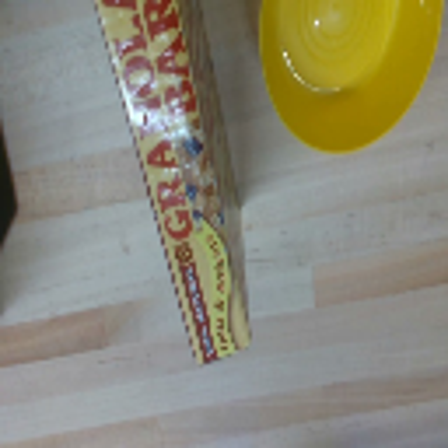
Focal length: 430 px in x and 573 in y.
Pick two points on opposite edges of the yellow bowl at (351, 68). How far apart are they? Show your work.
Actual size ≈ 10.4 cm
Opposite edges: (267, 77), (425, 77)
Size in the image = 425 - 267 = 158 px
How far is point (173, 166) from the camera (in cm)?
18.5
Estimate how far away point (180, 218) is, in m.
0.193
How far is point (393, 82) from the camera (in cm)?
30.2
